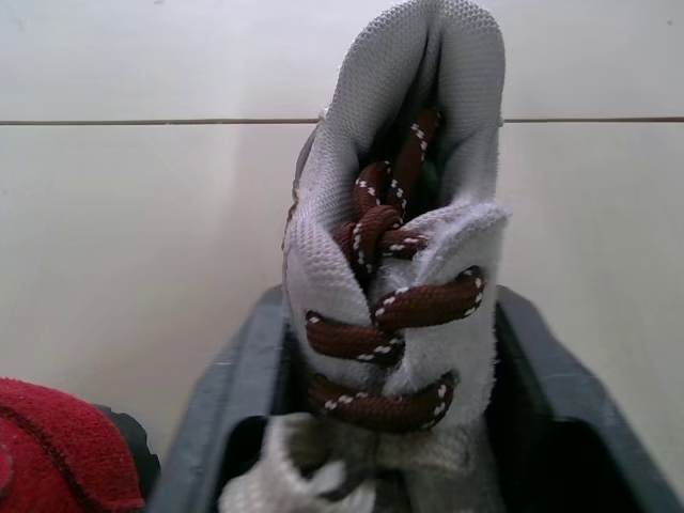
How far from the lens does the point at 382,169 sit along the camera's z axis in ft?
0.247

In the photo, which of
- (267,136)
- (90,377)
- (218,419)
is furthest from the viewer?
(267,136)

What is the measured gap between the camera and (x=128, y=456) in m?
0.079

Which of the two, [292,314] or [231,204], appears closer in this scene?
[292,314]

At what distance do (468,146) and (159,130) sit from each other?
0.355 feet

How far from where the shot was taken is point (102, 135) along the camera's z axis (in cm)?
13.8

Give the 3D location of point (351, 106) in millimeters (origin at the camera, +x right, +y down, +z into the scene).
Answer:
(1, -27, 75)

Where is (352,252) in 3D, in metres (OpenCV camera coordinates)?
(0.001, -0.001, 0.064)

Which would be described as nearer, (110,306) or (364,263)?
(364,263)

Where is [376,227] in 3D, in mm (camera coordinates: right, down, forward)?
(5, -5, 65)

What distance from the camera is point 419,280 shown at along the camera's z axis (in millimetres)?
59

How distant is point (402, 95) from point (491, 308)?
4.1 centimetres

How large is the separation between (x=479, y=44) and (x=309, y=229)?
4.4 cm

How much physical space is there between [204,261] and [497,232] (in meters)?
0.083

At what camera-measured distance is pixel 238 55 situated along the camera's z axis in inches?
6.09

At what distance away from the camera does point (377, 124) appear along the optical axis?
0.251 feet

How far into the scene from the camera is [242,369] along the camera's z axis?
0.203ft

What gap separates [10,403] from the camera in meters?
0.072

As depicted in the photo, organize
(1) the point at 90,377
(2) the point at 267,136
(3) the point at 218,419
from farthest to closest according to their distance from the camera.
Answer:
(2) the point at 267,136 → (1) the point at 90,377 → (3) the point at 218,419

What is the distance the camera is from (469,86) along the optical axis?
0.074m

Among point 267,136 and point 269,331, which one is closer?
point 269,331

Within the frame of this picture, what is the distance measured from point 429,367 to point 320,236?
0.025 m
